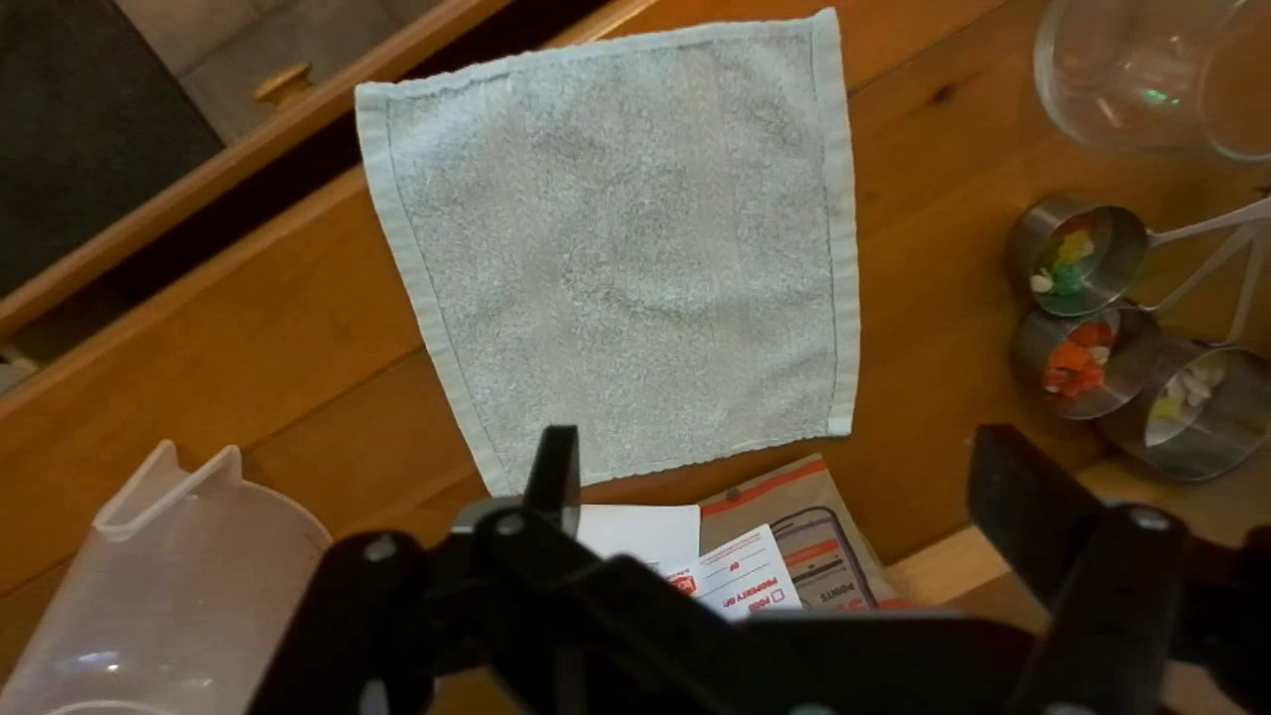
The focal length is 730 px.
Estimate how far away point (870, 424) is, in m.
0.44
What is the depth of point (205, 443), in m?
0.39
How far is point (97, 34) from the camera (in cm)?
105.3
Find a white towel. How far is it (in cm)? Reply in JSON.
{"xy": [635, 249], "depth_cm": 37.2}
